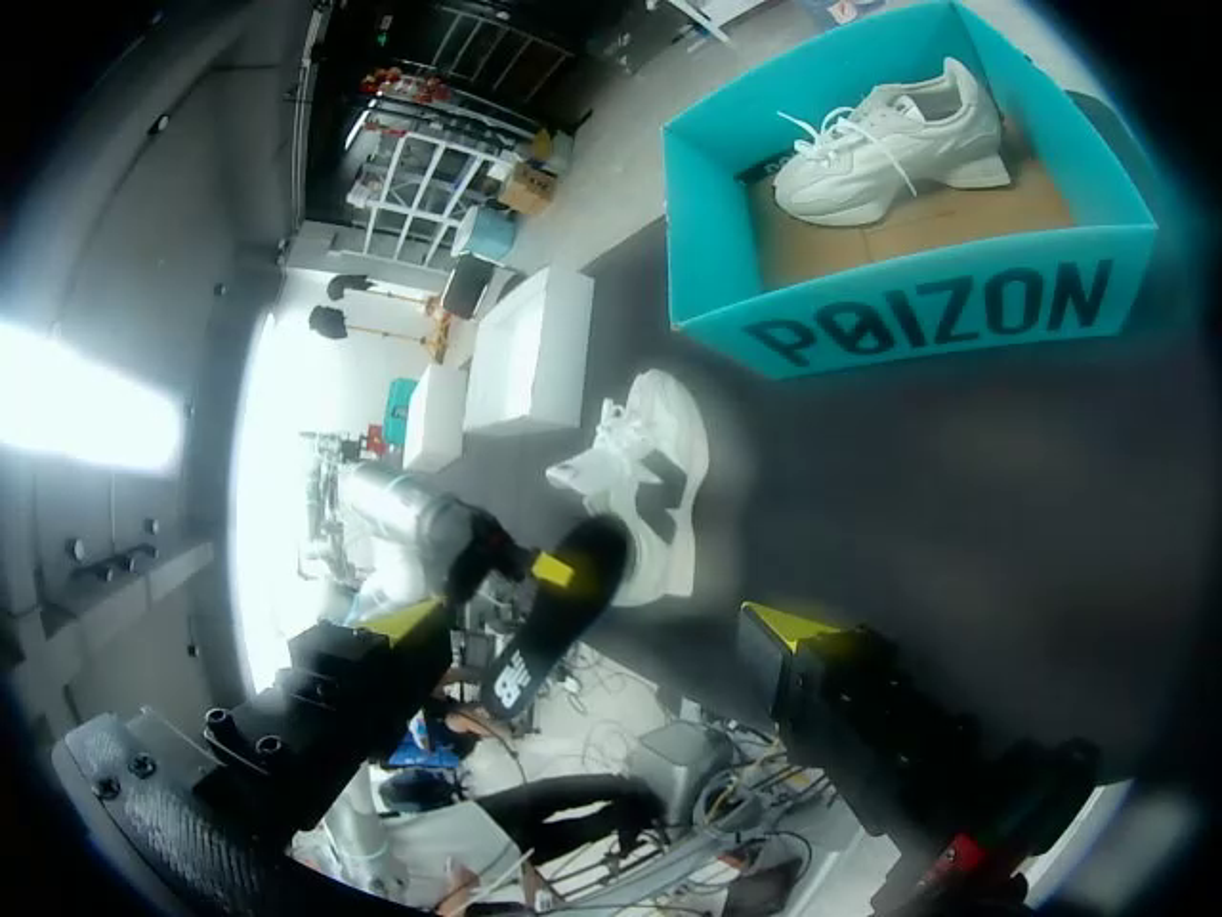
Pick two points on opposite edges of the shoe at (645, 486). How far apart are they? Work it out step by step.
True span ~ 23.8 cm
Edge pixels: (603, 405), (694, 579)
Span in pixels = sqrt((694 - 603)**2 + (579 - 405)**2) = 196 px
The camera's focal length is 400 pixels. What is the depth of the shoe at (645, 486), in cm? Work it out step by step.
Distance from the camera = focal length * true span / span in pixels = 400 * 23.8 / 196 = 48.6 cm
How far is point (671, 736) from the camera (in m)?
1.083
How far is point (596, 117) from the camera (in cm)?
247.2
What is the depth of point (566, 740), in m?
1.934
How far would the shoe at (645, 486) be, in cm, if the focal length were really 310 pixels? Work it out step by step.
Distance from the camera = focal length * true span / span in pixels = 310 * 23.8 / 196 = 37.6 cm
